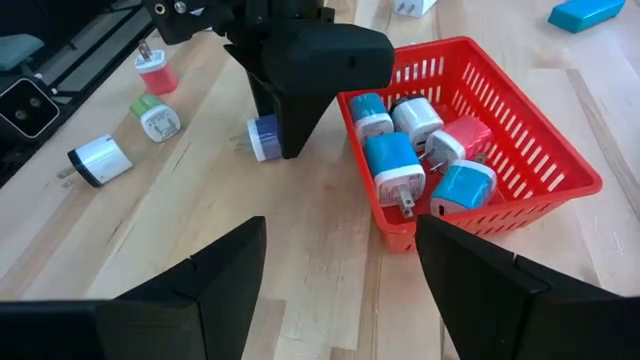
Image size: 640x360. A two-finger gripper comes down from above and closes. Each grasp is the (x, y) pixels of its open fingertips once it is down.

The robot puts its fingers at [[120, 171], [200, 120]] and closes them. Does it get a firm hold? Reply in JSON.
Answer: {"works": false, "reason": "finger_hits_object"}

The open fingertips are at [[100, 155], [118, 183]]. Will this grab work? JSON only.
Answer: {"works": true}

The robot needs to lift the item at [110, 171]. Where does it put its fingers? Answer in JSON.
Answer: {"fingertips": [[67, 202], [153, 148]]}

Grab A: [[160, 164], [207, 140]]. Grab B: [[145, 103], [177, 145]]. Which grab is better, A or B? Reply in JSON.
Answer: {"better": "B", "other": "misses"}

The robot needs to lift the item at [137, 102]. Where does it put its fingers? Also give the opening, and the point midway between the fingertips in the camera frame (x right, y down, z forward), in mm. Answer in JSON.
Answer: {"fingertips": [[134, 136], [182, 111]], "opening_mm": 49, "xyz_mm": [-149, -50, 304]}

